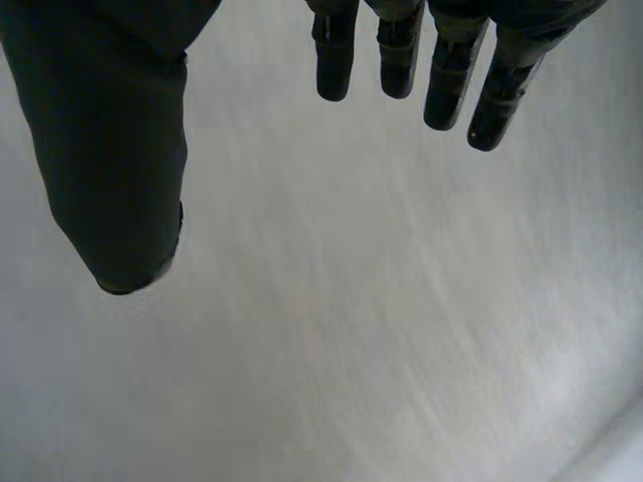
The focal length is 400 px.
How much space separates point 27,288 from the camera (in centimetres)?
56.0

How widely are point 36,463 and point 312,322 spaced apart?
511mm

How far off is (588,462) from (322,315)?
4.139 ft

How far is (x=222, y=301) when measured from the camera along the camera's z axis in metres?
0.70

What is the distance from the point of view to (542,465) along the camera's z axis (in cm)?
143.3

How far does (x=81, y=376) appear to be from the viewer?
62.8 cm

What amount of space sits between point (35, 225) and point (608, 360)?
1.75 meters

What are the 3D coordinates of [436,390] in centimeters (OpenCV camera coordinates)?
(30.5, 39.3, 101.4)

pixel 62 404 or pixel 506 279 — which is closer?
pixel 62 404

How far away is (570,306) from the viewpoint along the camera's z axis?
1.19 meters

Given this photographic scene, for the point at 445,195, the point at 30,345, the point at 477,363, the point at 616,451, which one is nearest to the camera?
the point at 30,345

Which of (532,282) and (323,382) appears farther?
(532,282)

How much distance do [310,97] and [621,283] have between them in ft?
4.12

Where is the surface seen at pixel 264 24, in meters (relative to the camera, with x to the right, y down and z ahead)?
(-0.080, -0.322, 0.594)

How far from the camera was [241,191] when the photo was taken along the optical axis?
65.4 cm

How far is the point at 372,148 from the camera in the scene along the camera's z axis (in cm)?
73.1

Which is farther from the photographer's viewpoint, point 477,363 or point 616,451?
point 616,451

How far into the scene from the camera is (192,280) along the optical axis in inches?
26.07

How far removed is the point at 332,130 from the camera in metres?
0.69

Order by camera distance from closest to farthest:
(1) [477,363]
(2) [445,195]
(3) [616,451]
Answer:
(2) [445,195] → (1) [477,363] → (3) [616,451]

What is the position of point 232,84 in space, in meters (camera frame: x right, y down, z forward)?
(-0.130, -0.232, 0.599)

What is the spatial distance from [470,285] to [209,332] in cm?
61.5

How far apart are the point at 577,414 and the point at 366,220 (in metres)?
1.28
